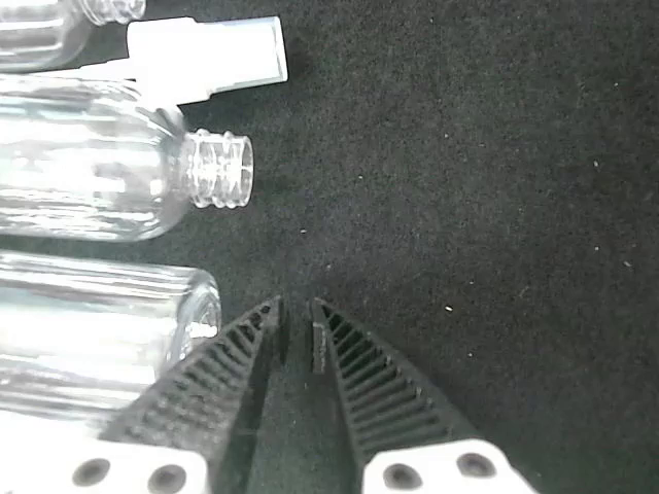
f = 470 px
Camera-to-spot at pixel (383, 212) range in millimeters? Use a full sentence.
Measured from the camera, the spot at pixel (383, 212) is 139 millimetres away.

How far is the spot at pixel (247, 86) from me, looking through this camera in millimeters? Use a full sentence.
In camera coordinates, the spot at pixel (247, 86) has a depth of 145 millimetres.

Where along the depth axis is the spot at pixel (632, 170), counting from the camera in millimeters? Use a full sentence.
The spot at pixel (632, 170) appears at a camera distance of 136 millimetres.

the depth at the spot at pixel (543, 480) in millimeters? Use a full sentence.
The spot at pixel (543, 480) lies at roughly 130 millimetres from the camera.

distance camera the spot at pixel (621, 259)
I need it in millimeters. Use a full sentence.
Measured from the camera, the spot at pixel (621, 259) is 134 millimetres away.

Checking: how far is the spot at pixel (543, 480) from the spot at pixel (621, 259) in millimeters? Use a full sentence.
The real-world distance between the spot at pixel (543, 480) and the spot at pixel (621, 259) is approximately 66 millimetres.

